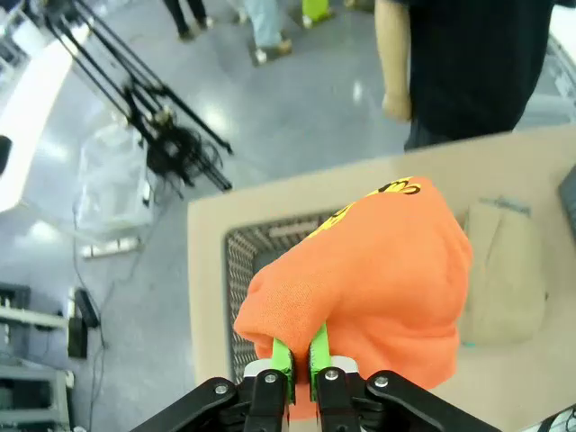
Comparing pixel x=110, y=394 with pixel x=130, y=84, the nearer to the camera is pixel x=130, y=84.
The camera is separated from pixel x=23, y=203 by 110 cm.
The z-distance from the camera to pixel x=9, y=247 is 216 cm.
